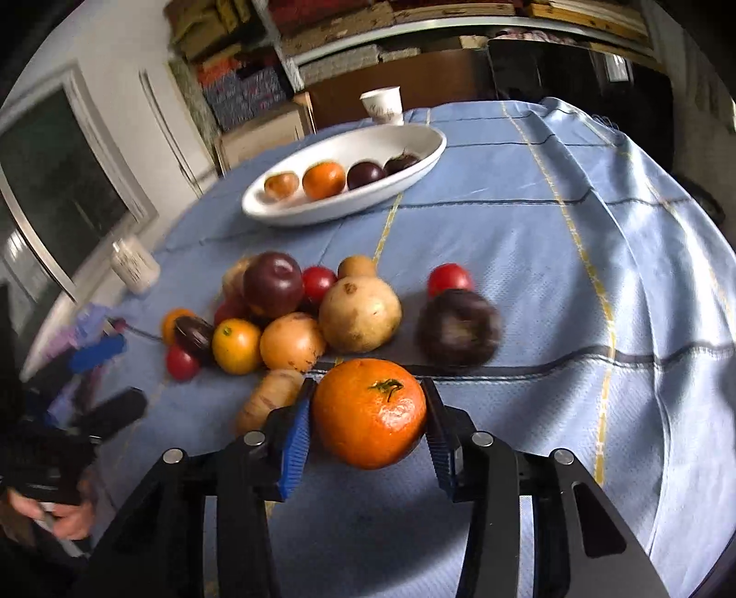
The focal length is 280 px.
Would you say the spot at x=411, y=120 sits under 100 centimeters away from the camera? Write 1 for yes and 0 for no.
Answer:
1
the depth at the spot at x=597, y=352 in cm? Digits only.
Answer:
10.5
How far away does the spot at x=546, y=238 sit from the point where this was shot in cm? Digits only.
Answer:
17.6
